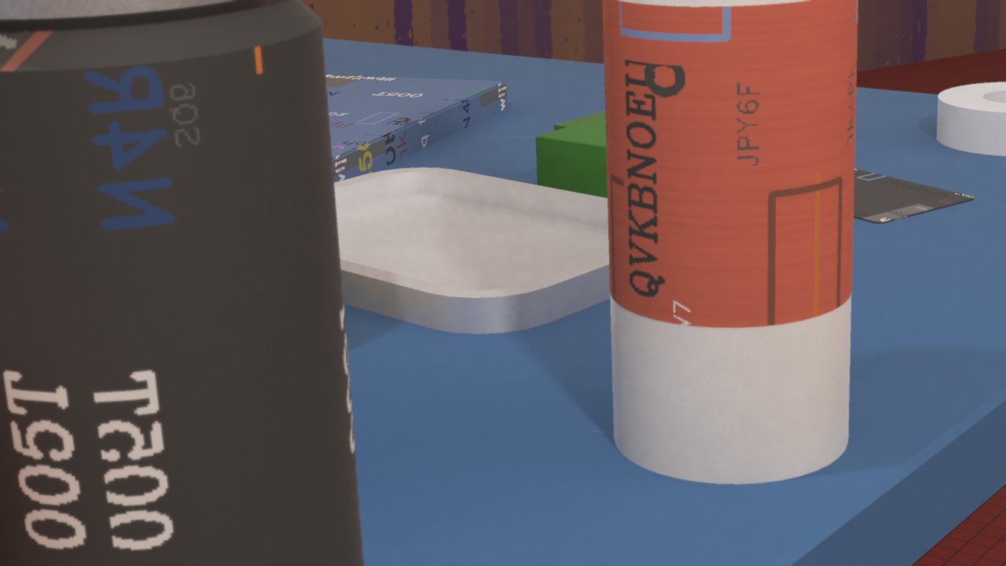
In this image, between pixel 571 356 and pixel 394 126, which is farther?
pixel 394 126

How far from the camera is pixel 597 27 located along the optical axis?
3.982 m

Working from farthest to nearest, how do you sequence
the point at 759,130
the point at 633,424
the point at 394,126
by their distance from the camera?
the point at 394,126 → the point at 633,424 → the point at 759,130

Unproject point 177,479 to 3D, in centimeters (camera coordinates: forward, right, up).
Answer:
(25.1, -5.1, -3.1)

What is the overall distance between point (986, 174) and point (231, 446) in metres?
0.483

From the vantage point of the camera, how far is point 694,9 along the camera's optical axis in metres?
0.358

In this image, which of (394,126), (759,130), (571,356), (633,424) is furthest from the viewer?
(394,126)

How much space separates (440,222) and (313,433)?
35.6cm

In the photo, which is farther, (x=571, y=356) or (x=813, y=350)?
(x=571, y=356)

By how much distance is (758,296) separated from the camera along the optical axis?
0.375 m

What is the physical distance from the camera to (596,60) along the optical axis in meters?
4.005

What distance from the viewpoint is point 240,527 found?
258mm

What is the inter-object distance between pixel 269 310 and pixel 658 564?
0.135 meters

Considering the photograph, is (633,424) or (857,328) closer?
(633,424)

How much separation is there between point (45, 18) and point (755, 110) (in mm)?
179

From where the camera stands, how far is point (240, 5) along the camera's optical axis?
0.799 feet

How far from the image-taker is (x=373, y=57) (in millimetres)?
1013

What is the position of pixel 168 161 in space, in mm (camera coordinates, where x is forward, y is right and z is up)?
(237, -49, 18)

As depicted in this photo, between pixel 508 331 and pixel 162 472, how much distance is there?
259 millimetres

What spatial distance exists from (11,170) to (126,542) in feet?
0.200

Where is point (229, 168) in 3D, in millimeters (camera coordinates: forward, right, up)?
(243, -41, 17)

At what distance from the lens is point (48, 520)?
254mm

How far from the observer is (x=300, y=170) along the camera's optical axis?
25.5 centimetres
